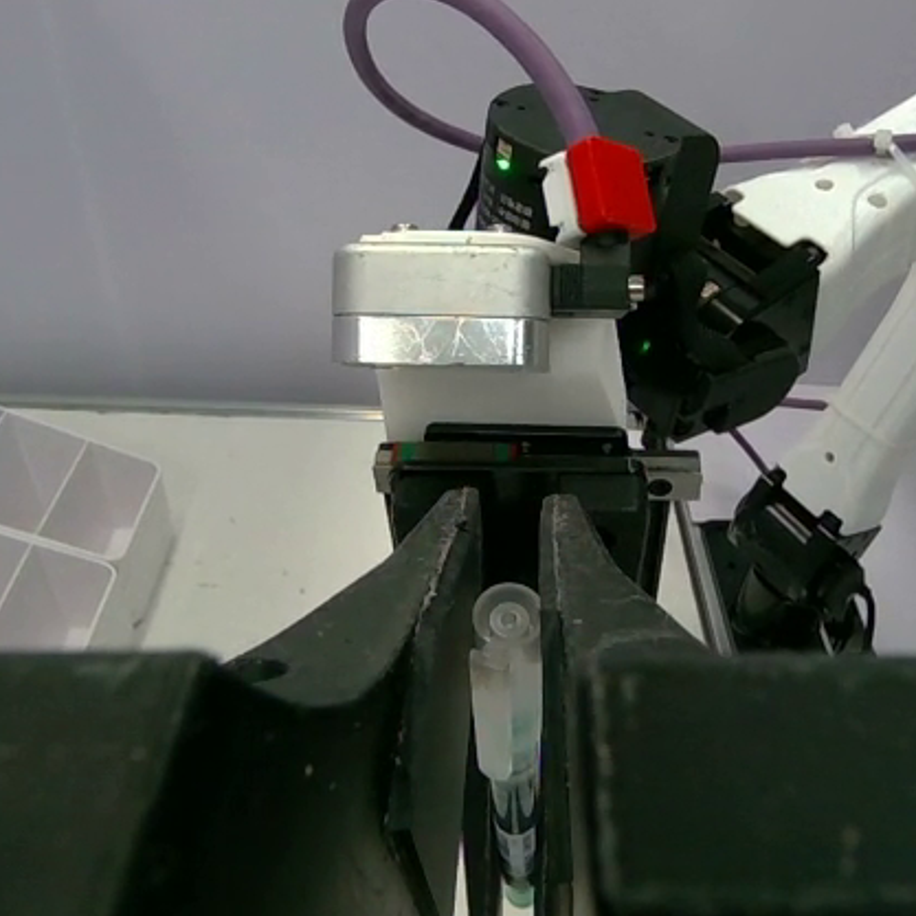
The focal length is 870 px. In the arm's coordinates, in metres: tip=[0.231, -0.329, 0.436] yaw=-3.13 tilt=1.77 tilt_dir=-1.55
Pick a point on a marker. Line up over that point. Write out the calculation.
Marker: at (504, 662)
Going straight down, the gripper lands at: (490, 767)
Gap right in the picture ≈ 0.000 m
Gap up in the picture ≈ -0.017 m, after correcting for the viewing angle (in raw pixels, the point is above the landing spot)
Picture right, in the arm's axes = (cos(yaw), sin(yaw)) = (cos(-3.13), sin(-3.13)) = (-1.000, -0.012)
Picture up, in the arm's axes = (-sin(yaw), cos(yaw)) = (0.012, -1.000)
Move = gap right × picture right + gap up × picture up = 0.000 × (-1.000, -0.012) + (-0.017) × (0.012, -1.000) = (0.000, 0.017) m
Goal = tip + move = (0.231, -0.329) + (0.000, 0.017) = (0.231, -0.312) m
Distance to move = √(0.000² + 0.017²) = 0.017 m
Lined up before the move (within 0.02 m)? 0.017 < 0.02, so yes
